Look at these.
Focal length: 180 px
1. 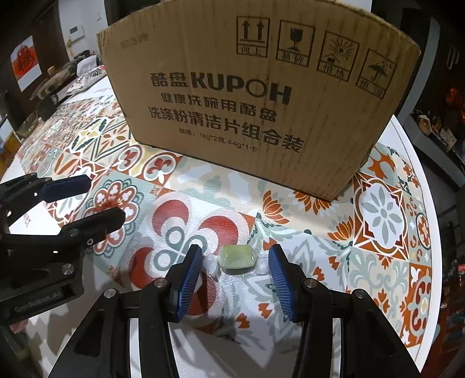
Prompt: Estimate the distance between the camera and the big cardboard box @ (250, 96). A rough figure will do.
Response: Approx. 10 centimeters

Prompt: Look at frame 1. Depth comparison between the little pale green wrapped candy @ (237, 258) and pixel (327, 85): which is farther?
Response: The little pale green wrapped candy @ (237, 258)

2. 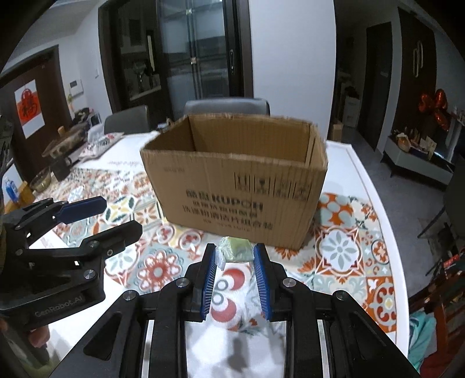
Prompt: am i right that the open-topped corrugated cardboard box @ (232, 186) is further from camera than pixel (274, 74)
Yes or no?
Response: No

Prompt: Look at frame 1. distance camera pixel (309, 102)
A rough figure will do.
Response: Approx. 8 centimeters

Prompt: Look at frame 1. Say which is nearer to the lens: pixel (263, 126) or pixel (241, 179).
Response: Pixel (263, 126)

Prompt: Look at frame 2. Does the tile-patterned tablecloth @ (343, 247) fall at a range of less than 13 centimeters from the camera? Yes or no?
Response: No

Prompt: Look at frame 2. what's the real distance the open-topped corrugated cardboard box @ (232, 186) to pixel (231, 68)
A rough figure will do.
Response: Approx. 138 centimeters

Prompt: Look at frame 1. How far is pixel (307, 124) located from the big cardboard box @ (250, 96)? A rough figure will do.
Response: Approx. 4 centimeters

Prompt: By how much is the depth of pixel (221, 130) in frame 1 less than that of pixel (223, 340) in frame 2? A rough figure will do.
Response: 4 centimeters

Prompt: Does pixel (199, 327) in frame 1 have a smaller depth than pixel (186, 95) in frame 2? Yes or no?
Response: Yes

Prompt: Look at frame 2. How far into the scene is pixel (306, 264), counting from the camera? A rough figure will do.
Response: Approx. 24 centimeters

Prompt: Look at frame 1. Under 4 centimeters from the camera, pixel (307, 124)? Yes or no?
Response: No

